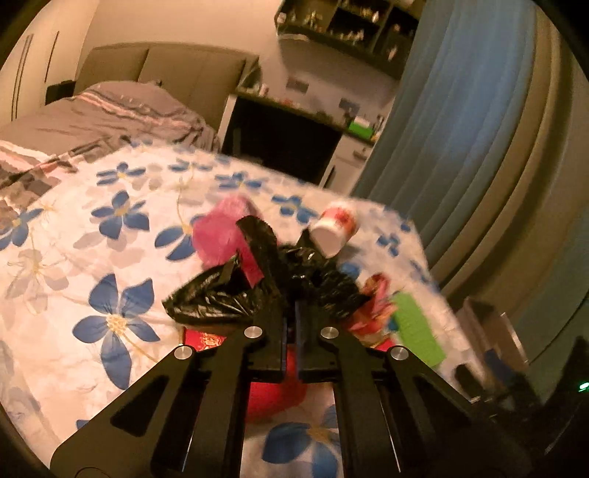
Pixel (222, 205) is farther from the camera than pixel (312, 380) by 14.4 cm.
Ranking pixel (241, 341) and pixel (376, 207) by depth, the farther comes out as pixel (376, 207).
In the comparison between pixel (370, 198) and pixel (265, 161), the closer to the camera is pixel (370, 198).
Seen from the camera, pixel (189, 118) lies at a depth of 115.0 cm.
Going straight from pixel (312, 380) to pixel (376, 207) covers 59.3 cm.
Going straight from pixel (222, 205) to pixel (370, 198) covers 106.0 cm.
